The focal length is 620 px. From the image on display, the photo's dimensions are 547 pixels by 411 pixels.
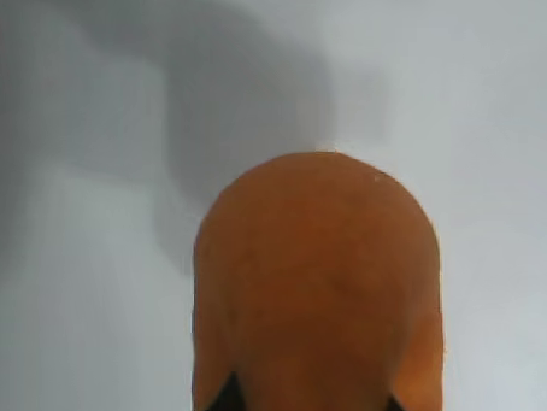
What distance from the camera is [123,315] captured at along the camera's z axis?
0.240m

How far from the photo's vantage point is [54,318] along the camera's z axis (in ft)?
0.799

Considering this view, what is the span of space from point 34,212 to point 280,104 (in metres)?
0.102

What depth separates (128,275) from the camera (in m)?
0.237

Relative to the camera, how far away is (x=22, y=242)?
0.241 meters

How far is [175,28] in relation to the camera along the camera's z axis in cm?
22.2

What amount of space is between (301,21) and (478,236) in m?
0.098

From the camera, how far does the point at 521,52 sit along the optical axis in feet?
0.683

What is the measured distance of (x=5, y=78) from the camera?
23.2 cm

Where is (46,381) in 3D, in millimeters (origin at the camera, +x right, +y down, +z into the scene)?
(-89, 69, 247)

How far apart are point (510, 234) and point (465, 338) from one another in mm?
41

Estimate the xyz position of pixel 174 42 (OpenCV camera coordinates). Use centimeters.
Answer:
(-3.5, -5.7, 22.2)

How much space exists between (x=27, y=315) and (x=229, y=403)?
0.582 feet

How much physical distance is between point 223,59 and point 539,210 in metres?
0.123

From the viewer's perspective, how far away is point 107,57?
226 mm

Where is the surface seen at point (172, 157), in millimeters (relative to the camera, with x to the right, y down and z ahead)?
(-37, -18, 228)

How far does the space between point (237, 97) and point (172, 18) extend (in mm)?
35

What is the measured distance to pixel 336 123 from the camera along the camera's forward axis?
8.62 inches
